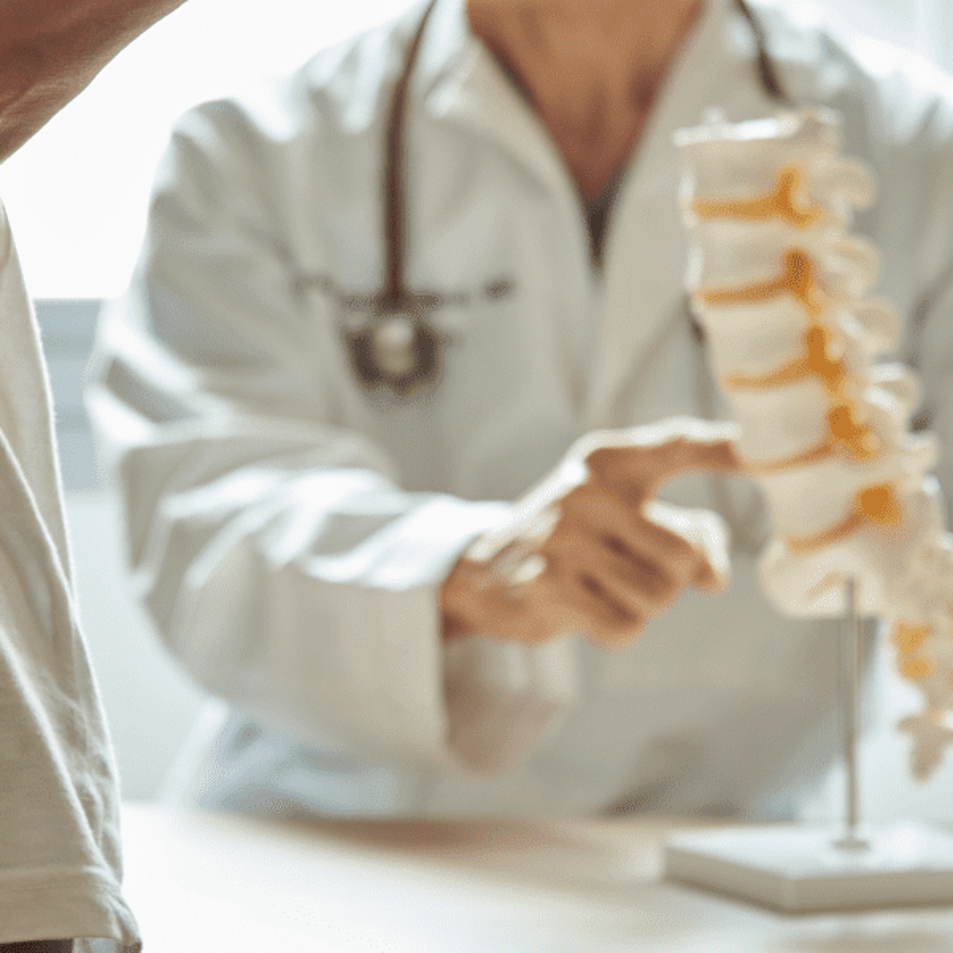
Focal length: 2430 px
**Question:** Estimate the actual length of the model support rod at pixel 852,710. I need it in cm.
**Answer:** 12.6 cm

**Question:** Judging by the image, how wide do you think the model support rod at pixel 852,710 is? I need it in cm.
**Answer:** 0.7 cm

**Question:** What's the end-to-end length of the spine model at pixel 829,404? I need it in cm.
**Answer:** 29.9 cm

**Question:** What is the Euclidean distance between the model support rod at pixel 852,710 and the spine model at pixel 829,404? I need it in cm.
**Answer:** 15.8 cm

